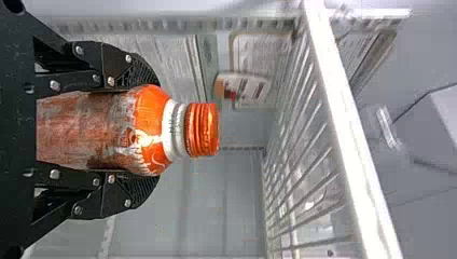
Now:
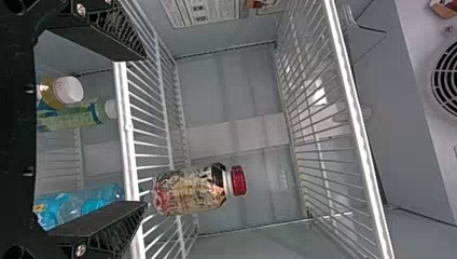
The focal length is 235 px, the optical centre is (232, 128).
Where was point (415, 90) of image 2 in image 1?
out of view
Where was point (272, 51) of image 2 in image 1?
[259, 160]
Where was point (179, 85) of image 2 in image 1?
hidden
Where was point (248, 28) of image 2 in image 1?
[224, 125]
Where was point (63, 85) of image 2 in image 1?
out of view
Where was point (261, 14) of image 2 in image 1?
[240, 109]
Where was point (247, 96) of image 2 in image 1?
[215, 219]
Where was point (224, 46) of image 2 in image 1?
hidden
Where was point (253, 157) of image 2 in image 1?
out of view
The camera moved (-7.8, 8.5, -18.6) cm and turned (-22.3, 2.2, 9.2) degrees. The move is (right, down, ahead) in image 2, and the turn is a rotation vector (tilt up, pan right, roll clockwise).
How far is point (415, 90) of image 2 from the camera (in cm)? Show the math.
Same point in image 1: out of view, so can't triangulate
Depth by eye ≈ 42.9 cm
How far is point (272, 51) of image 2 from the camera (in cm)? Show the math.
Same point in image 1: (259, 160)
Lens distortion: small
Without the rotation = (259, 160) rotated by (22.3, -2.2, -9.2) degrees = (248, 63)
Shift in x = 248 − 272 = -24 px
Pixels from centre = 248 − 232 = 16 px
Depth = (focal length × move right − pixels from centre × move ahead) / shift = (235 × (-7.8) − 16 × (-18.6)) / (-24) = (-1833 − (-297.6)) / (-24) = -1535.4 / (-24) = 64.0 cm
